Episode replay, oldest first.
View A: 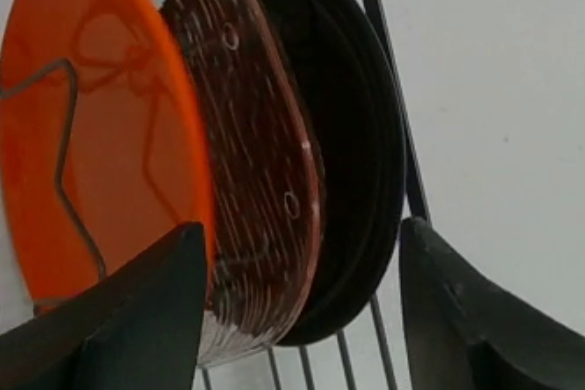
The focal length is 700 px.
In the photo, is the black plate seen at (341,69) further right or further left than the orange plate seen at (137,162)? Right.
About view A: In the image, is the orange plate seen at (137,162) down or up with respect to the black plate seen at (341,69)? Down.
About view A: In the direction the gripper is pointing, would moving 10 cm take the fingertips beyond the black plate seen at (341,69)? Yes.
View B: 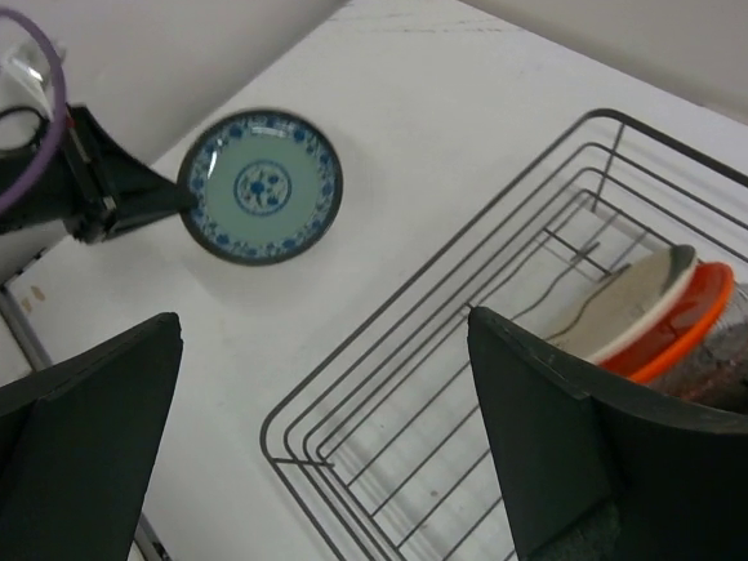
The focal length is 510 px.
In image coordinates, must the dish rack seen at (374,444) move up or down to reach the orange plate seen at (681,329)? Up.
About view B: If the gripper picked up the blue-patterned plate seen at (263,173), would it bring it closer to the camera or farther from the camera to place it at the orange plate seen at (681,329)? Closer.
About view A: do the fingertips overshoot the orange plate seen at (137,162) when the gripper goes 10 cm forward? Yes.
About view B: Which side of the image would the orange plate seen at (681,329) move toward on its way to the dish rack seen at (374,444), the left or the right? Left.
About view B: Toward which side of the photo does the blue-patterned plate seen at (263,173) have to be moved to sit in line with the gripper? Right.
